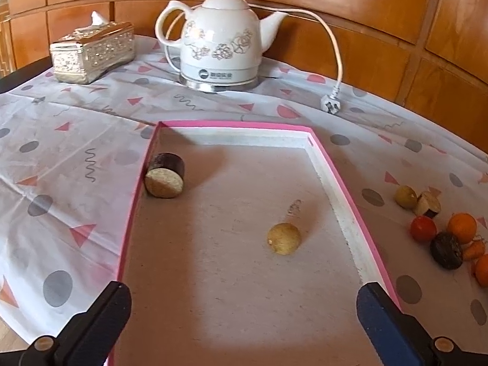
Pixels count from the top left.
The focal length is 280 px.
> To touch the dark fruit near (445,248) and then the small tan fruit near (285,237), should the gripper travel to the right or left?
[A] right [B] left
B
> Suppose a tracker confused the two and placed the small tan fruit near (285,237) at the dark fruit near (445,248)'s location. In the image, is its error toward the left or right?
[A] left [B] right
B
> For an observer way out past the white kettle and the dark fruit near (445,248), facing the camera, which would be the foreground object, the white kettle or the dark fruit near (445,248)?
[A] the white kettle [B] the dark fruit
A
> Suppose a depth sensor read the small tan fruit near (285,237) as exactly as far away as the white kettle, and the reading for the white kettle was accurate. Was the reading for the small tan fruit near (285,237) too high or too low?
[A] too low [B] too high
B
> Was the camera aimed too far left to have the patterned cloth near (30,179) centred?
[A] no [B] yes
A
